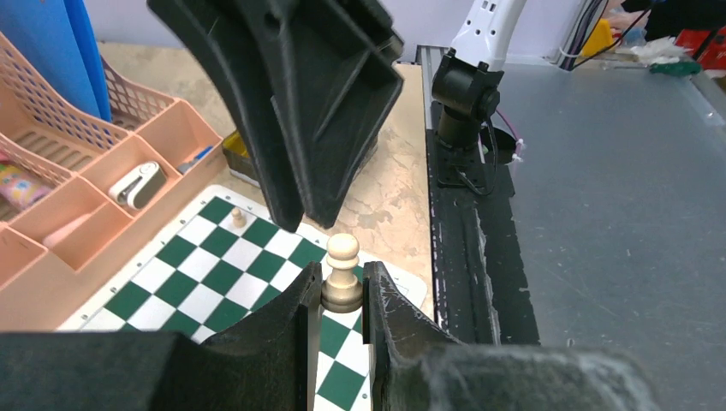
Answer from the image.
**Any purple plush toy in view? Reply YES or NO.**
NO.

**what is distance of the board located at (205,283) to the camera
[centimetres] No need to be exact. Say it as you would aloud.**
Forty-three centimetres.

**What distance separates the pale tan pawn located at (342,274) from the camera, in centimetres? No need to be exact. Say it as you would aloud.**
Thirteen centimetres.

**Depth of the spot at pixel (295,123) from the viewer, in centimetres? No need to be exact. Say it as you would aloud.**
Fifteen centimetres.

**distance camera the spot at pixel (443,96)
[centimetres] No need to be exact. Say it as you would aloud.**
Fifty centimetres.

